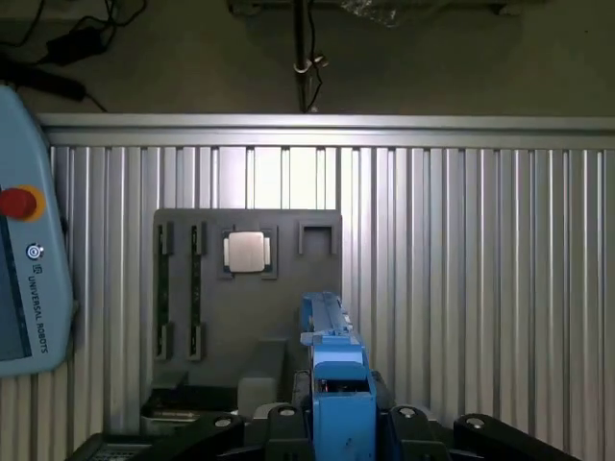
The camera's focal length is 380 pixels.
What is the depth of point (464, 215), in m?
0.424
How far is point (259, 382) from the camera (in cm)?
27.8
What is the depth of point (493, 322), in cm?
42.2
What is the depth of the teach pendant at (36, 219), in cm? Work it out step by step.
Physical size ≈ 25.6 cm
Edges: (36, 123), (36, 372)
Size in pixels = 372 − 123 = 249 px
Distance = focal length × physical size ÷ size in pixels = 380 × 25.6 ÷ 249 = 39.1 cm
